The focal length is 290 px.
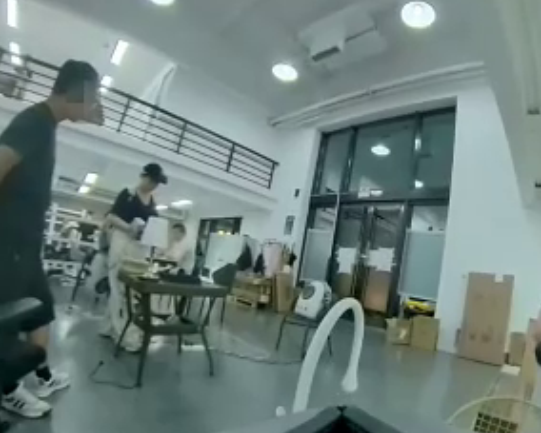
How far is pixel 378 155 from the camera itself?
5.90 m

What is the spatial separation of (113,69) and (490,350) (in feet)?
33.25

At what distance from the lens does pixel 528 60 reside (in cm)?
145.8

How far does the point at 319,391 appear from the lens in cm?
184.7

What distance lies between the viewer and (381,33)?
190.95 inches

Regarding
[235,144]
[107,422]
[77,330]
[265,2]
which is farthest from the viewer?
[235,144]

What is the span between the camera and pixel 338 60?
580.9 cm

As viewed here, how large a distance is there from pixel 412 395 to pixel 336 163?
5584 millimetres

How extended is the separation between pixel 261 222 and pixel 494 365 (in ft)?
19.92

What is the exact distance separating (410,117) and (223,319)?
5268 millimetres

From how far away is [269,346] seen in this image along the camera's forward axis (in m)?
2.93

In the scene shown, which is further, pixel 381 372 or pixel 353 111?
pixel 353 111

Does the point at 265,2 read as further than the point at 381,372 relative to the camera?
Yes

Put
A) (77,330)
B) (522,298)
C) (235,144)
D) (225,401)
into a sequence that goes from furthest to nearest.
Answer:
1. (235,144)
2. (522,298)
3. (77,330)
4. (225,401)

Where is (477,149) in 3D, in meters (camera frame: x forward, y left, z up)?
(3.896, -3.226, 1.207)

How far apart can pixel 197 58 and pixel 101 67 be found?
9.470 ft

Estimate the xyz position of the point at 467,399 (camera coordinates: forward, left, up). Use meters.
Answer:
(1.750, -1.634, -1.539)

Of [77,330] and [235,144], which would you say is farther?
[235,144]

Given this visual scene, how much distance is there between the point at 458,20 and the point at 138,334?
607.4 centimetres

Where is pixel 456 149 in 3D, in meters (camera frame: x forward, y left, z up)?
(4.165, -2.997, 1.223)

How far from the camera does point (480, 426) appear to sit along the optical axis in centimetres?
152.4

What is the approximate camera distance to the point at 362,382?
2.10m

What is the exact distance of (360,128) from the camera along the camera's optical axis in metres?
6.48
